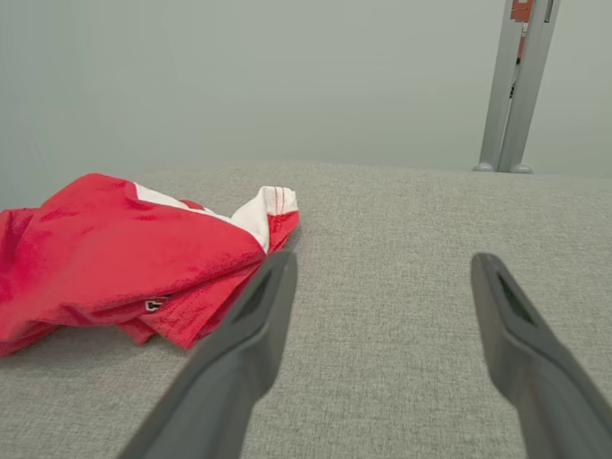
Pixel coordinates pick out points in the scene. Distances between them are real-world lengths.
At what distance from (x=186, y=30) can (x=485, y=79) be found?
46.2 cm

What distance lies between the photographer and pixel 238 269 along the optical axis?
262 millimetres

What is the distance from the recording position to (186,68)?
726mm

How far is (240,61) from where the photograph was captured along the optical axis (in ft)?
2.32

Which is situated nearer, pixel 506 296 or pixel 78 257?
pixel 506 296

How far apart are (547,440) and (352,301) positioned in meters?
0.20

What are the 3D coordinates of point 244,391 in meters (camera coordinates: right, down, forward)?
(-0.011, 0.028, 0.078)

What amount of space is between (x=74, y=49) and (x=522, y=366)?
0.83 metres

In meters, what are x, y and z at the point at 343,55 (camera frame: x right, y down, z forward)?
(0.059, -0.267, 0.676)

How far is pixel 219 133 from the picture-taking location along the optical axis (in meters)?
0.78

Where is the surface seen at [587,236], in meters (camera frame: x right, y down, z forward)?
(0.208, 0.005, 0.299)

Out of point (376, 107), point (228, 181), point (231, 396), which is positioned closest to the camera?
point (231, 396)

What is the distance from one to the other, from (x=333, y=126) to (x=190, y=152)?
257 mm

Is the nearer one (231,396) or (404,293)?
(231,396)

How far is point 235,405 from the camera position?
0.244ft

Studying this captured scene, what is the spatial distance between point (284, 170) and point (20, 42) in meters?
0.57

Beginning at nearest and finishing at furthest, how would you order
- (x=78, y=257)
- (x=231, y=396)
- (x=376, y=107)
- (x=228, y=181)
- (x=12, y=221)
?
(x=231, y=396) → (x=78, y=257) → (x=12, y=221) → (x=228, y=181) → (x=376, y=107)

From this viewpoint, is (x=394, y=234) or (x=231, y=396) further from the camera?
(x=394, y=234)

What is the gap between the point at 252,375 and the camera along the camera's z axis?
0.267ft

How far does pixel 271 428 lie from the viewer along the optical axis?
0.651 ft

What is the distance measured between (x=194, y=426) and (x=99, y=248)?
0.21 meters

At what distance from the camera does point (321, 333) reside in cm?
24.1

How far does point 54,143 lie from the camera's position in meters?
0.83
